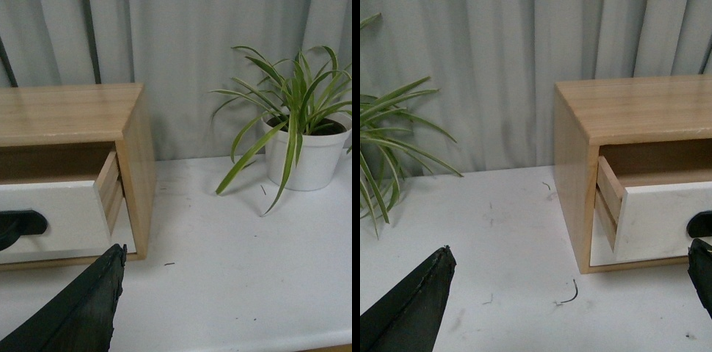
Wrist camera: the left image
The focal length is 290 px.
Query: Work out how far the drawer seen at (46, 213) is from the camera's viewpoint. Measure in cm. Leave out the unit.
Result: 26.2
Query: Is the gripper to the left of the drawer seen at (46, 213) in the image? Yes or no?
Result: No
